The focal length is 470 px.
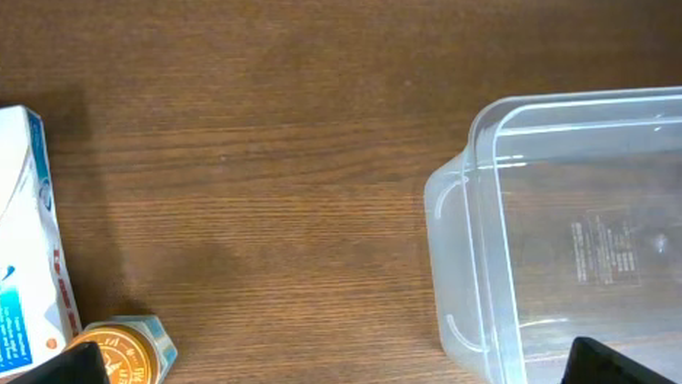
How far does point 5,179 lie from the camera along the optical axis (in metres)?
0.216

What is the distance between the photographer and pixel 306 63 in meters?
0.278

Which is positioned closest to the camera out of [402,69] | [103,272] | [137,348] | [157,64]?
[137,348]

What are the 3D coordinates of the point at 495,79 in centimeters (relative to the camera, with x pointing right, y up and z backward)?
(9.6, 7.0, -29.5)

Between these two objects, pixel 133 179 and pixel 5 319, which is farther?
pixel 133 179

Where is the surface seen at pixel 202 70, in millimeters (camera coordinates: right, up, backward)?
(-78, 69, -268)

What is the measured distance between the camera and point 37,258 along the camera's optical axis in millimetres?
213

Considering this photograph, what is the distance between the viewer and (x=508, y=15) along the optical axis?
0.996ft

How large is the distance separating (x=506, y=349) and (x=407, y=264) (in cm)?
11.1

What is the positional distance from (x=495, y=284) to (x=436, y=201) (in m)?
0.115

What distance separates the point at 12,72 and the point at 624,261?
1.212ft

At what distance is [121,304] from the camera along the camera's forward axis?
9.54 inches

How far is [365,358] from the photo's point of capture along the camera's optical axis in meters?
0.257

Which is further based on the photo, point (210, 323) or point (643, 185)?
point (643, 185)

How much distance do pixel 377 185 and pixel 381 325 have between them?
0.257 feet

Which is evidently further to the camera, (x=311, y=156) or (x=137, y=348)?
(x=311, y=156)

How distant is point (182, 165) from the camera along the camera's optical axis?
0.258 meters

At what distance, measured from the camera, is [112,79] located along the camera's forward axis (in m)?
0.260

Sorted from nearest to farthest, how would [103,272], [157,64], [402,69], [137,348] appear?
[137,348], [103,272], [157,64], [402,69]

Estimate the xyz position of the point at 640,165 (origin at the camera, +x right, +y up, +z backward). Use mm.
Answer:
(192, 17, -301)

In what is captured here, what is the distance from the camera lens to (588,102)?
0.638ft

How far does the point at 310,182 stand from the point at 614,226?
7.50 inches

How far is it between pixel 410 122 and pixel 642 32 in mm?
178
